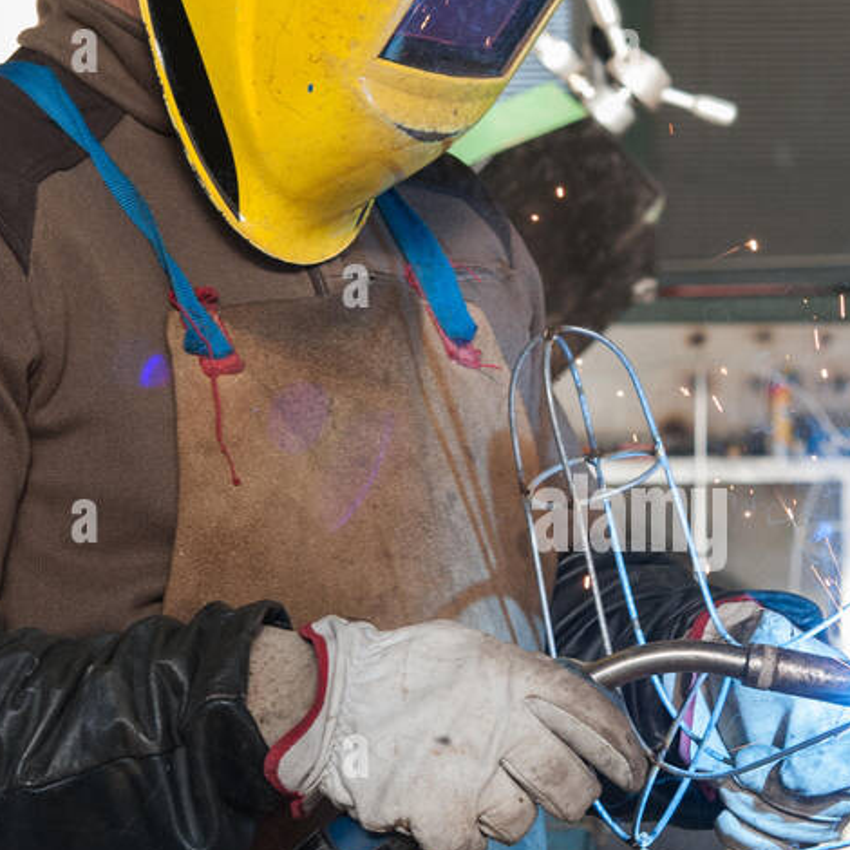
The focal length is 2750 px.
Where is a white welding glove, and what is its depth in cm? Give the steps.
Pixel: (454, 735)
Opposite edges: (290, 735), (642, 758)
Size in the image = sqrt((642 - 290)^2 + (758 - 735)^2) = 353 px
Real size ≈ 19.2 cm
Depth = focal length * real size / size in the image = 2750 * 19.2 / 353 = 149.6 cm
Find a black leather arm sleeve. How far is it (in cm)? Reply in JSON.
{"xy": [15, 755], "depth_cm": 147.7}
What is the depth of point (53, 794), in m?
1.48
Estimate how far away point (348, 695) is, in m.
1.49
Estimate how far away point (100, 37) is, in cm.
170.0
